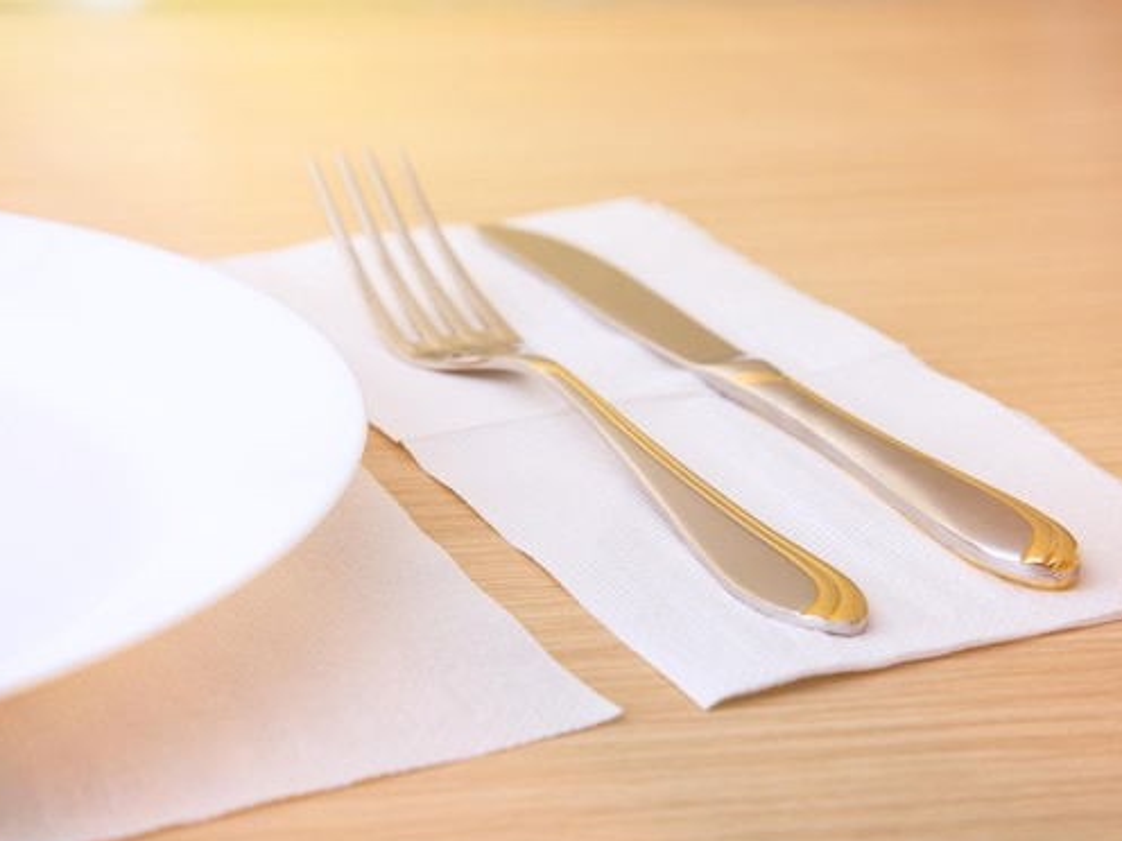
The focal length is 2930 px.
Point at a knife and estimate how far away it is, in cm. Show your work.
Pixel: (820, 423)
Edges: (489, 224), (1073, 577)
Span in the image = sqrt((1073 - 489)^2 + (577 - 224)^2) = 682 px
Actual span: about 14.8 cm
Depth = focal length * actual span / span in the image = 2930 * 14.8 / 682 = 63.6 cm
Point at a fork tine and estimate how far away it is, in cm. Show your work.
Pixel: (453, 258)
Edges: (399, 154), (507, 342)
Span in the image = sqrt((507 - 399)^2 + (342 - 154)^2) = 217 px
Actual span: about 5.4 cm
Depth = focal length * actual span / span in the image = 2930 * 5.4 / 217 = 72.9 cm
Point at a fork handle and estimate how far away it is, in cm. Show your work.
Pixel: (722, 523)
Edges: (523, 356), (858, 631)
Span in the image = sqrt((858 - 523)^2 + (631 - 356)^2) = 433 px
Actual span: about 8.8 cm
Depth = focal length * actual span / span in the image = 2930 * 8.8 / 433 = 59.5 cm
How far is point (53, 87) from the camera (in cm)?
95.5
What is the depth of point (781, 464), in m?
0.649
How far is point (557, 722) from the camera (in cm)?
54.9
